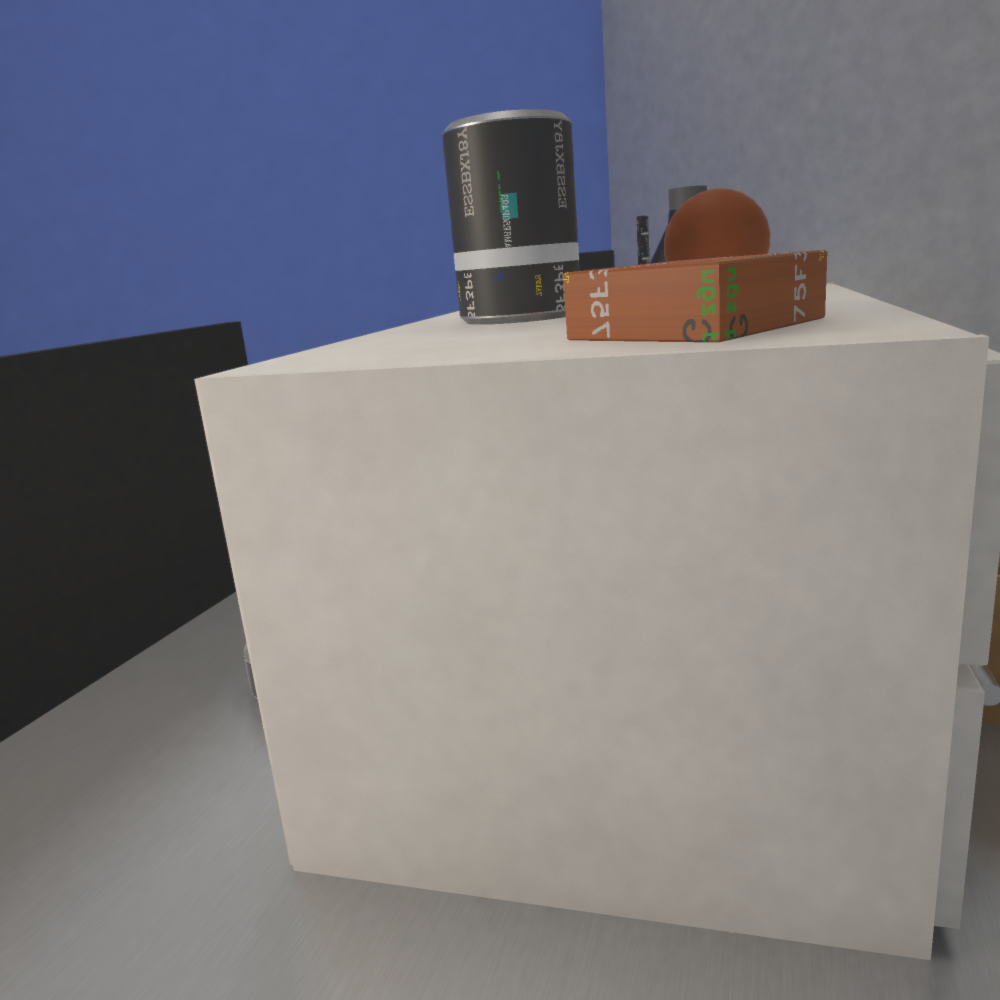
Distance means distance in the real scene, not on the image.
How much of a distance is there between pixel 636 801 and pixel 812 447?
15.5 centimetres

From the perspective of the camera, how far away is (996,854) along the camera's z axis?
0.344 metres

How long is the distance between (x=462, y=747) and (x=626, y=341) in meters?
0.178

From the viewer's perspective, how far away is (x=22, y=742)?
501mm

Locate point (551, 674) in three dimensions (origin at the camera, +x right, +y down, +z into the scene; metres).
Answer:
(0.020, 0.067, 0.303)

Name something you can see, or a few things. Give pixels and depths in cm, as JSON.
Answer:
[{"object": "box", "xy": [696, 298], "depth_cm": 27.7}, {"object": "ball", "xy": [717, 227], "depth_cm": 47.6}]

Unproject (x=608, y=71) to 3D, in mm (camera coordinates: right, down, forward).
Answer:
(582, -2298, 4200)

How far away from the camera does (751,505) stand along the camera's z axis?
0.263 m

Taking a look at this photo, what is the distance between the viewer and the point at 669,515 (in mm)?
272

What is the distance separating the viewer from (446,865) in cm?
34.6

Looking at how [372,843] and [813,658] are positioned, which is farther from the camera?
[372,843]

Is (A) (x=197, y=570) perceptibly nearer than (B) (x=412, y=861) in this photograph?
No

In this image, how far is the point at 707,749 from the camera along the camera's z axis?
0.295 metres

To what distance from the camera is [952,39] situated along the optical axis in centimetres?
274.0

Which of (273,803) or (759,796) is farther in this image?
(273,803)

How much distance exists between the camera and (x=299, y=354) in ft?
1.221

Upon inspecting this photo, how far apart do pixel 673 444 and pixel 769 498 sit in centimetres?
3.6

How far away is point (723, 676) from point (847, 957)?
0.410 feet
